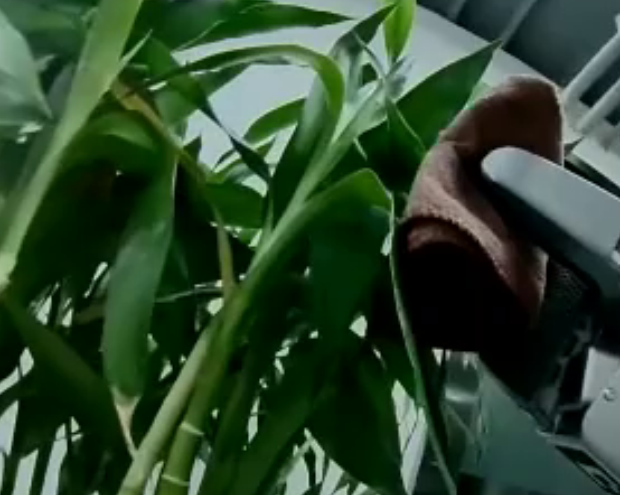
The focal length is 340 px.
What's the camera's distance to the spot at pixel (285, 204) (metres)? Somewhere near 0.200m.
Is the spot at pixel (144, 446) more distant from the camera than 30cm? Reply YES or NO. NO
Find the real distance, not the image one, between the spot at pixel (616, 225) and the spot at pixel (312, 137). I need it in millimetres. 169mm
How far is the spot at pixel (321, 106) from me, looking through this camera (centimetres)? Depth: 21.6cm.
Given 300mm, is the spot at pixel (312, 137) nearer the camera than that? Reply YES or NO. YES
